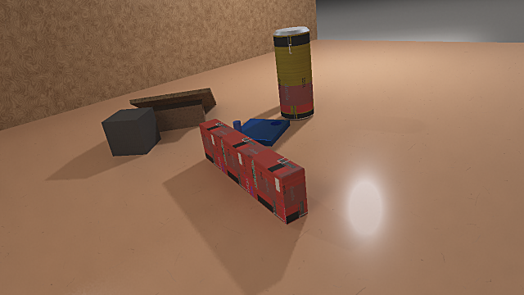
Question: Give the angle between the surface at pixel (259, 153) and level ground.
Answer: 0 deg.

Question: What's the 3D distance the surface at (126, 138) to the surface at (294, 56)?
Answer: 0.263m.

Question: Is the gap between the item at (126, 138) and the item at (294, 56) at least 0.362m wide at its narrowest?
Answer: No.

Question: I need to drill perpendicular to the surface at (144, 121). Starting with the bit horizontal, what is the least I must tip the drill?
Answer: 0 deg.

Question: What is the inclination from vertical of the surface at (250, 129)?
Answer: 90 deg.

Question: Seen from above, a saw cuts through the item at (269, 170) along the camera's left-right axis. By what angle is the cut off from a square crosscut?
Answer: 29 deg.

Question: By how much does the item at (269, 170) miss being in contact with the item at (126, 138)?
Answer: 0.096m.

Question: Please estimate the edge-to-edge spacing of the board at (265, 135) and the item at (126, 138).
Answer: 0.115m.

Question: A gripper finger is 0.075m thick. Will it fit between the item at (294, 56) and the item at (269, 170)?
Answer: Yes.

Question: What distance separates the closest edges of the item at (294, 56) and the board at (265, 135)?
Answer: 0.015m.

